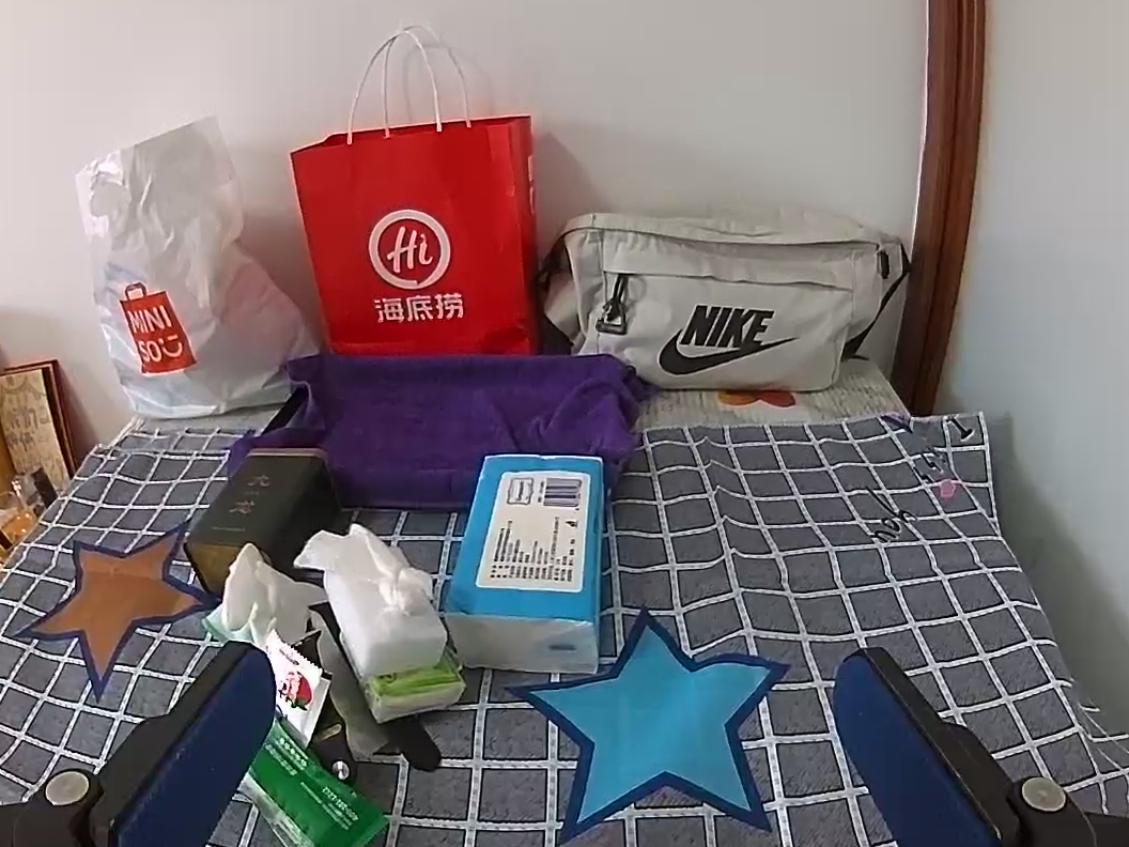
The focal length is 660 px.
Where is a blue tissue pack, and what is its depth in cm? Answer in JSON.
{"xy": [521, 602], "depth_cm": 38.1}
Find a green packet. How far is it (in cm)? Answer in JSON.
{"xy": [319, 815], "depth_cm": 30.1}
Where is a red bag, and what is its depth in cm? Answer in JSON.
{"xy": [420, 221], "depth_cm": 61.6}
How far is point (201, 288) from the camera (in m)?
0.571
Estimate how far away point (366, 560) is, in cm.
37.2
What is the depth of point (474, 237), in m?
0.626
